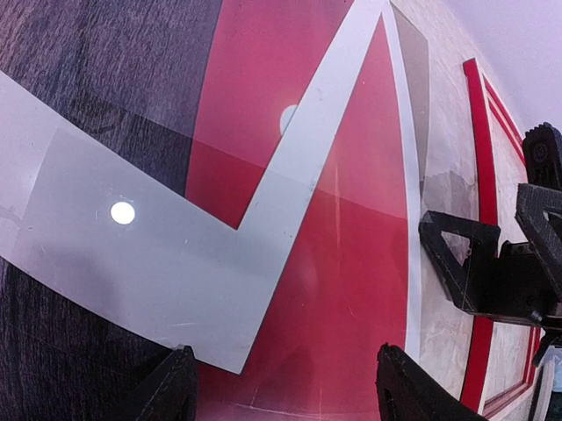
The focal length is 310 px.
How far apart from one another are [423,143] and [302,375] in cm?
18.1

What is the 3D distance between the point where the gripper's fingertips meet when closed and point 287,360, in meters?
0.03

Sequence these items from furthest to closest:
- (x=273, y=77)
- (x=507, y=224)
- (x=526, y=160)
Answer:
1. (x=507, y=224)
2. (x=526, y=160)
3. (x=273, y=77)

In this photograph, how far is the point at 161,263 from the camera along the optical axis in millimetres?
99

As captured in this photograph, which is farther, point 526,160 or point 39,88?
point 526,160

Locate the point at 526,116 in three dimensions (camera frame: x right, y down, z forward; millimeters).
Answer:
(581, -226, 553)

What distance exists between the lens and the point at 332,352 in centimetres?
13.4

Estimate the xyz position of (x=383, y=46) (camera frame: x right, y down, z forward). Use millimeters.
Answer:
(77, -125, 205)

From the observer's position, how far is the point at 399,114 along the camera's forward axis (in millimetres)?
197

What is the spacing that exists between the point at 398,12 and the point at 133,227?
291 millimetres

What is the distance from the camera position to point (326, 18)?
6.79 inches

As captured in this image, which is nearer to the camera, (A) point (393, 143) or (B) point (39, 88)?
(B) point (39, 88)

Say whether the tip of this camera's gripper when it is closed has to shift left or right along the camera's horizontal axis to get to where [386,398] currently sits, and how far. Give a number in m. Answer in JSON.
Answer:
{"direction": "right", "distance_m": 0.032}

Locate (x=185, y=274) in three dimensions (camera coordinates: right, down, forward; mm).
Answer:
(-34, 22, 104)

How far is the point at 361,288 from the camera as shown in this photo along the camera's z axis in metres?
0.15

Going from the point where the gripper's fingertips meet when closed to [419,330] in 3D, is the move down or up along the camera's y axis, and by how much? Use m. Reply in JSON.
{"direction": "down", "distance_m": 0.026}

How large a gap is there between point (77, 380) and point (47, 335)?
0.057 feet

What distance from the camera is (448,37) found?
32.4cm

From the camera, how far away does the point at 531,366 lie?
365mm

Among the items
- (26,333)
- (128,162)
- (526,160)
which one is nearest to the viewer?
(26,333)

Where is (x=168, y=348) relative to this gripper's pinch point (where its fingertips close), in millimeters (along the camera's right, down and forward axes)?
(-40, -3, 1)

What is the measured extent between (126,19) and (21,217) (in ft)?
0.29

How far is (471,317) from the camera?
23.3 cm

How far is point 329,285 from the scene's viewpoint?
0.456ft

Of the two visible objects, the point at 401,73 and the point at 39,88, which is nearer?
the point at 39,88

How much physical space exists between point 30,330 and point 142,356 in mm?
39

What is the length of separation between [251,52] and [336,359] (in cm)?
15.2
